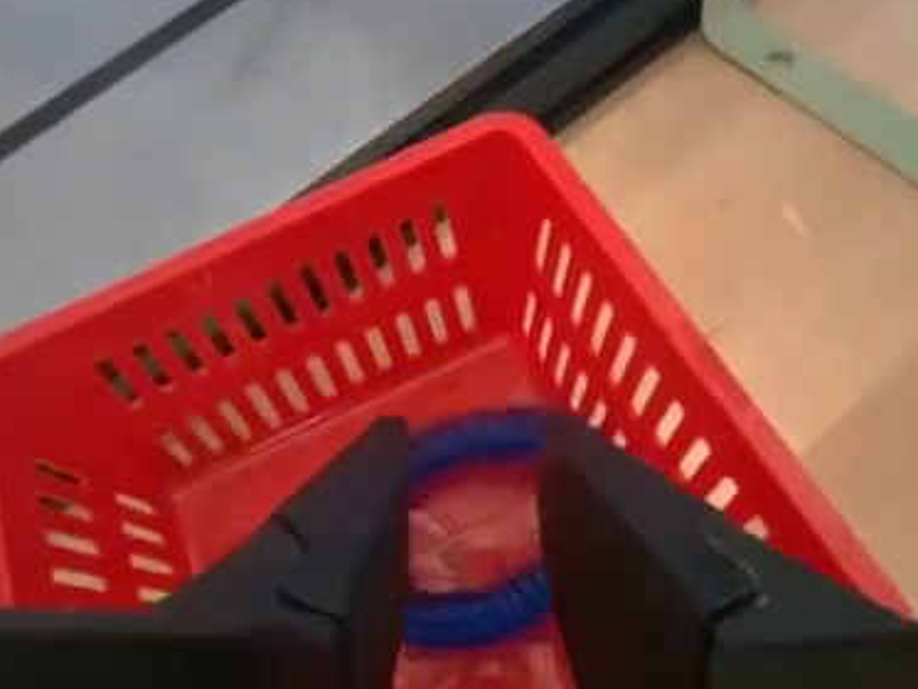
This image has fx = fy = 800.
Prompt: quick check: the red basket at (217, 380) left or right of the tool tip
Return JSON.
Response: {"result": "left"}

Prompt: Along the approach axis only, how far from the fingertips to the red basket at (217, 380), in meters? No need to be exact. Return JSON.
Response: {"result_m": 0.05}

